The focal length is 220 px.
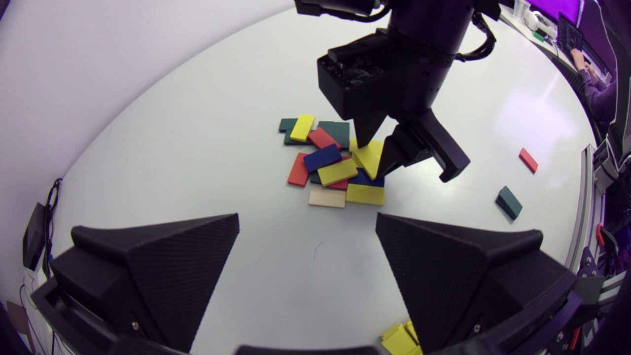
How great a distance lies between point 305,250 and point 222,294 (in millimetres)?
108

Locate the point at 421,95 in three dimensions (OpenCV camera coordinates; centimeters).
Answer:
(8.6, -4.9, 14.6)

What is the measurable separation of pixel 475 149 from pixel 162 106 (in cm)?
57.0

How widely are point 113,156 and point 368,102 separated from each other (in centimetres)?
50.4

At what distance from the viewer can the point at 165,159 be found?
31.6 cm

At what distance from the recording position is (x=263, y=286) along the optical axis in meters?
0.204

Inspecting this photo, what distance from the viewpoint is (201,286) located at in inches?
2.70

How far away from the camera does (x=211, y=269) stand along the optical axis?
0.253ft

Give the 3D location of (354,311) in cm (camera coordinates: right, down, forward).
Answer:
(4.7, 14.6, 17.9)

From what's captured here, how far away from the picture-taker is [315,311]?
0.185 m

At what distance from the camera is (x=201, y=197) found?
269 mm

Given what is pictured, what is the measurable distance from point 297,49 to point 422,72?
13.83 inches

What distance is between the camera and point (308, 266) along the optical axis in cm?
21.0

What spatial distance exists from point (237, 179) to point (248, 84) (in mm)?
191

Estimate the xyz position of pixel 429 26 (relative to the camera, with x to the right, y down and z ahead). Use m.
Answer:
(0.077, -0.084, 0.106)

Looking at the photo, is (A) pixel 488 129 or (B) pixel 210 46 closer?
(A) pixel 488 129

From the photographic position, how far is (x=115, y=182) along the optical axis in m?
0.312

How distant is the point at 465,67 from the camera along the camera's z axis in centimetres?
34.0

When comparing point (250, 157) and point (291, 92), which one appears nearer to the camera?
point (250, 157)

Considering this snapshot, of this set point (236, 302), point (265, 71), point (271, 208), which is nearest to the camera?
point (236, 302)

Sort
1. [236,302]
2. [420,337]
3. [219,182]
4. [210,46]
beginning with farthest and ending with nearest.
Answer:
[210,46], [219,182], [236,302], [420,337]

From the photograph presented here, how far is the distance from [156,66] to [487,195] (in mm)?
732

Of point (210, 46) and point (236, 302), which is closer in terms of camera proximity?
point (236, 302)
